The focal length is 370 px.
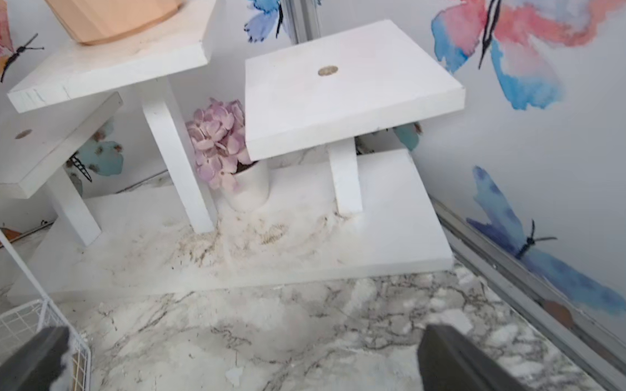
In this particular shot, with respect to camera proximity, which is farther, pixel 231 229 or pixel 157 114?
pixel 231 229

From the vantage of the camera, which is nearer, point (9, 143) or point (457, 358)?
point (457, 358)

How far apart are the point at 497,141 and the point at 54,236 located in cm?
50.4

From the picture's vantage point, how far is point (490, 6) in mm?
310

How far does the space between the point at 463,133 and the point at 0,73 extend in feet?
1.789

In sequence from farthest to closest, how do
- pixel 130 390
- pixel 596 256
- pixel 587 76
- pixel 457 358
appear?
1. pixel 596 256
2. pixel 130 390
3. pixel 587 76
4. pixel 457 358

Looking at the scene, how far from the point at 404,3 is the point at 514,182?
18.6 cm

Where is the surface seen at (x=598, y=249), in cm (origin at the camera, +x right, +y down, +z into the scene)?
(21.1, 3.4, 34.6)

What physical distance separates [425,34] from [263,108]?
7.42 inches

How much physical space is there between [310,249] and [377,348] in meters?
0.096

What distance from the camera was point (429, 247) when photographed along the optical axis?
365 mm

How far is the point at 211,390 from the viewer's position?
30.8cm

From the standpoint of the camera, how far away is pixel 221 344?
33.4 cm

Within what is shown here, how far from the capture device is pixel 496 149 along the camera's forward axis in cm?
38.0

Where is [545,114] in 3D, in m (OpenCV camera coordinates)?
(0.174, -0.062, 0.325)

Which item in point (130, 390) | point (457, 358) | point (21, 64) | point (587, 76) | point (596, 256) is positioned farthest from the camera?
point (21, 64)

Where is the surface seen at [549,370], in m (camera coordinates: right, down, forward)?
(0.152, 0.105, 0.308)

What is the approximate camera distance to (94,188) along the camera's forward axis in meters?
0.519

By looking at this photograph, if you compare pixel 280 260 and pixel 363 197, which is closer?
pixel 280 260

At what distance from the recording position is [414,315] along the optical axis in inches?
13.38

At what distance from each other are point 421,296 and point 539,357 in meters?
0.079

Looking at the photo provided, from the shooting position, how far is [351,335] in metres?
0.331

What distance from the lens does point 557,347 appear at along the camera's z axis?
12.71 inches
